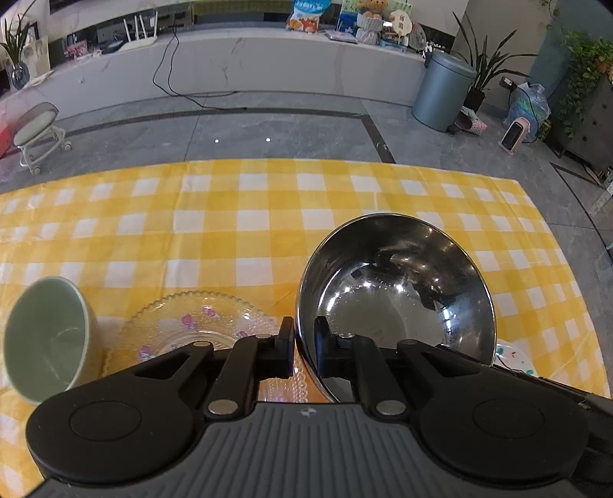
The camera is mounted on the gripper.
Q1. Quick one: the surface at (408, 333) or the surface at (245, 244), which is farther out from the camera?
A1. the surface at (245, 244)

Q2. Measure how far the surface at (454, 169) and the surface at (228, 86) are from each other.
A2. roughly 1.129 m

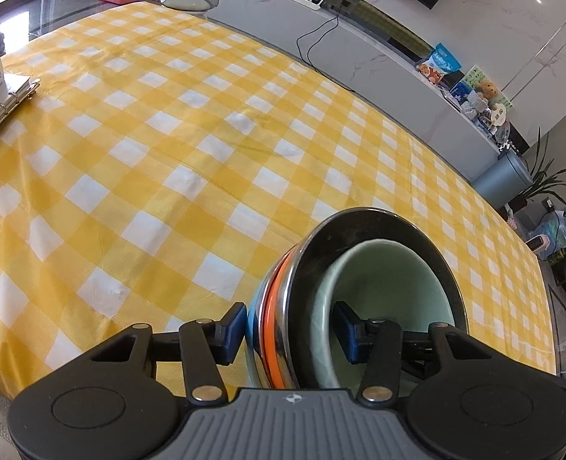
Q3. Quick one: the surface at (251, 263) or the surface at (107, 236), which is farther out from the camera?
A3. the surface at (251, 263)

Q4. Measure how far the surface at (107, 236) and the surface at (216, 179) are from each other.
A4. roughly 0.106 m

